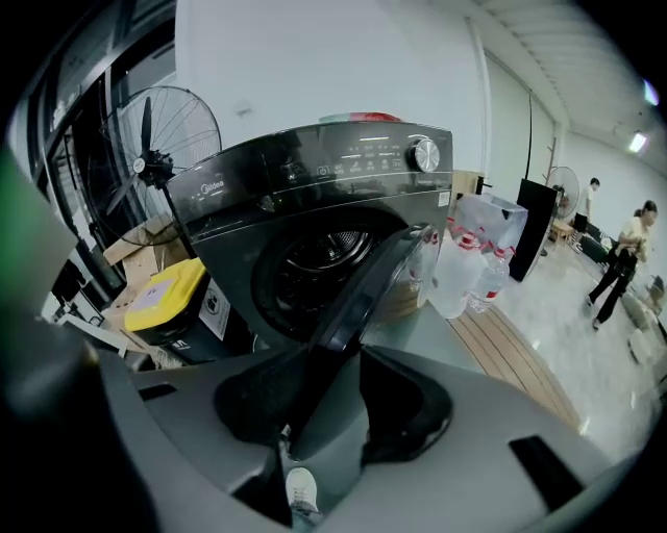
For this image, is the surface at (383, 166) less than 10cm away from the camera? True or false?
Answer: False
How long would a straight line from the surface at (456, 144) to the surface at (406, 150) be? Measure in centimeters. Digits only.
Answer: 131.5
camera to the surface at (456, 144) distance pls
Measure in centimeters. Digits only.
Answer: 87.0
